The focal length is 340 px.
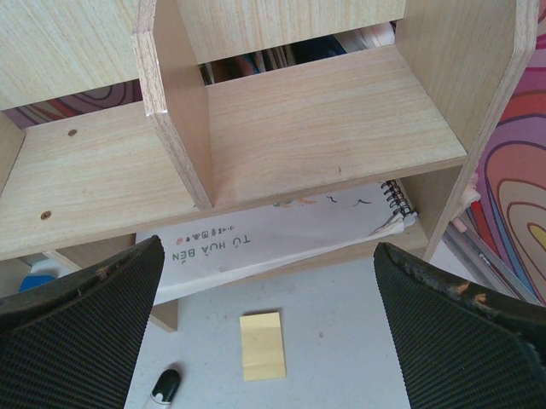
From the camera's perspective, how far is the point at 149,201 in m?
0.255

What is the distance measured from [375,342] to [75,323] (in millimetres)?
389

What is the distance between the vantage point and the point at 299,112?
28.2 cm

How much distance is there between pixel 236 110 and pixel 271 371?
304mm

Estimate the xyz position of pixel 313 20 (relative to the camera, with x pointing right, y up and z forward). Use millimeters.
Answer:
(35, 159, 284)

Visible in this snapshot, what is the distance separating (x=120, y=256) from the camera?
4.59 inches

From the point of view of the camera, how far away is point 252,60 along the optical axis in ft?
1.496

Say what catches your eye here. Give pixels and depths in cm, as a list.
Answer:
- spiral notebook (281, 243): 34.3 cm
- shelf board (324, 128): 26.7 cm

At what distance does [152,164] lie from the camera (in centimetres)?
27.7

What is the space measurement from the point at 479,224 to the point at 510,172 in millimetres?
119

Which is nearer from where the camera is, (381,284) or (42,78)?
(381,284)

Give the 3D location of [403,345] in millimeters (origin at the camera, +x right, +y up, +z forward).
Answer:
(46, -48, 118)

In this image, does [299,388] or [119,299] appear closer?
[119,299]

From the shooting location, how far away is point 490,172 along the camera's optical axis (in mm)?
427

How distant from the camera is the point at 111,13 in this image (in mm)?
255

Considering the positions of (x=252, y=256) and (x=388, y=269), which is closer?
(x=388, y=269)

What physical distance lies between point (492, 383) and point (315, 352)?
1.197 ft

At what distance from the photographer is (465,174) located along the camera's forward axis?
0.808 feet
